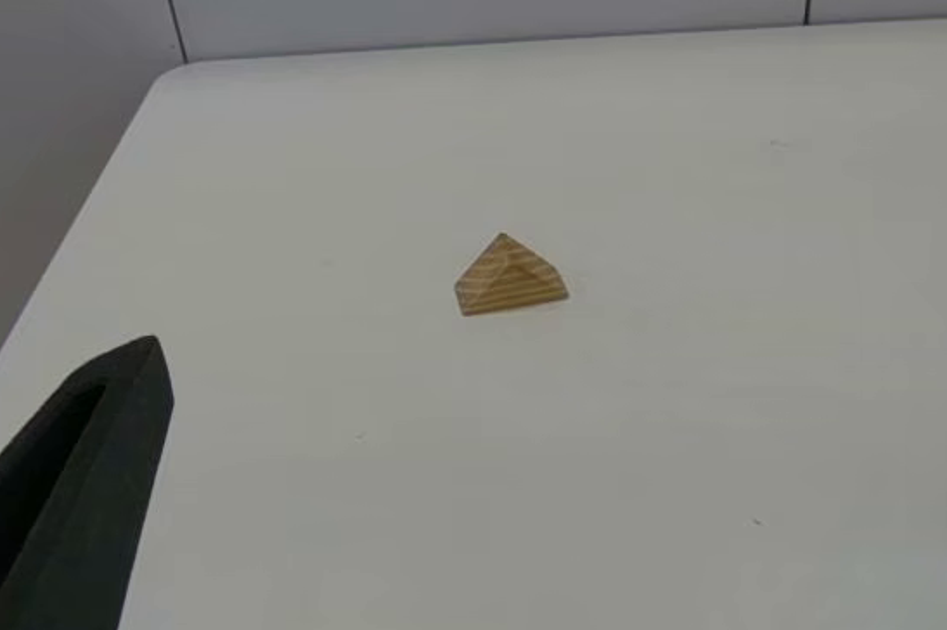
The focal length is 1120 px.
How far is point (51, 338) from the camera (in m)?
0.50
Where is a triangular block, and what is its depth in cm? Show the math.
Location: (511, 277)
Edge pixels: (458, 279), (549, 264)
Size in pixels = √((549 - 458)² + (279 - 264)²) = 92 px
Real size ≈ 4.1 cm
Distance from the camera = focal length × real size / size in pixels = 1120 × 4.1 / 92 = 49.9 cm
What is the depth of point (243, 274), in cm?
52.9
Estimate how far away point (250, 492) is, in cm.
41.8
